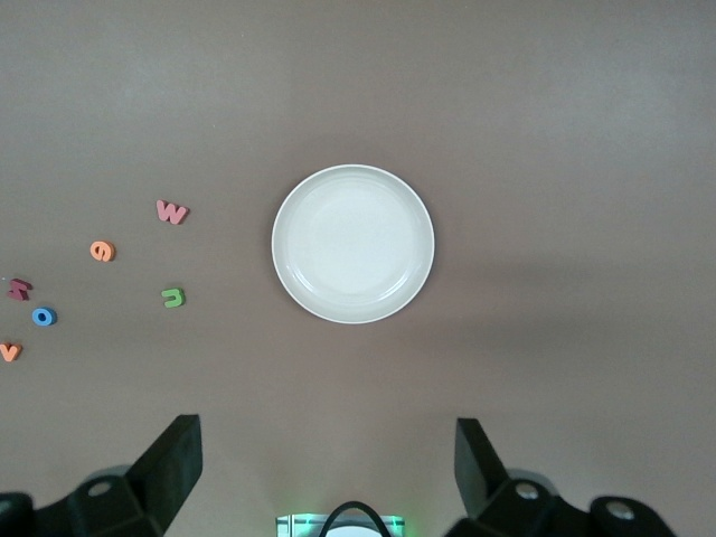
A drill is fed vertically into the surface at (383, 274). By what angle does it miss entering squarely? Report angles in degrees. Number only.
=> 3
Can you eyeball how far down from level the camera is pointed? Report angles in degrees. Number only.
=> 76
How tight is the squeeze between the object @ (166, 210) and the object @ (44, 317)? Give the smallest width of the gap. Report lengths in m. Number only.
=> 0.20
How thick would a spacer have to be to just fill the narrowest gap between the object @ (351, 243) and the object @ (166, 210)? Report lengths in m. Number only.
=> 0.11
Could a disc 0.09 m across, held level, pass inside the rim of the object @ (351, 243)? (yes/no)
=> Yes.
